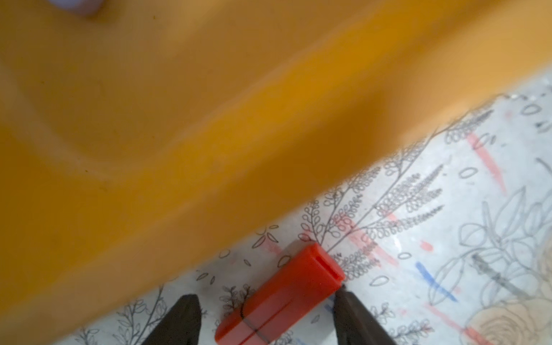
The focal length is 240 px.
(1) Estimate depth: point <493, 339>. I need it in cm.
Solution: Point <493, 339> sits about 9.7 centimeters away.
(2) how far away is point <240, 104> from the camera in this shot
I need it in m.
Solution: Its depth is about 0.077 meters.
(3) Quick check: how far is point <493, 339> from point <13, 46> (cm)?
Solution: Straight line: 19.7 centimeters.
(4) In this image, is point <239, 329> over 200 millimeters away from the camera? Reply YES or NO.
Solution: NO.
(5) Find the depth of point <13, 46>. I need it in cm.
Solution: The camera is 7.5 centimeters from point <13, 46>.
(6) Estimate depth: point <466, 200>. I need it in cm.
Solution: That's 8.5 centimeters.
